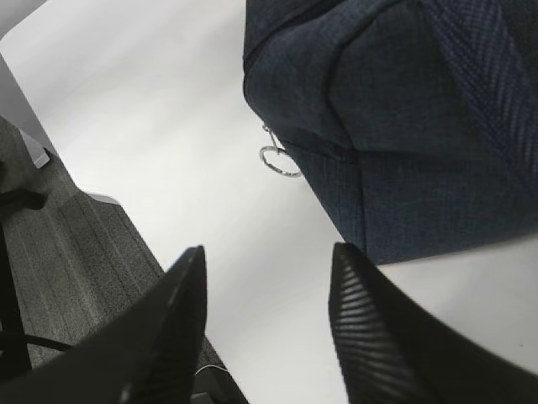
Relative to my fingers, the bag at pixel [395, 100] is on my right.
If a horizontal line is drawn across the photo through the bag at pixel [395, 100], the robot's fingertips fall below it.
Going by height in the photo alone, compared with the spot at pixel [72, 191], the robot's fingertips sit lower.
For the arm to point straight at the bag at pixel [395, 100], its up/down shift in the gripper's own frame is 0.043 m up.
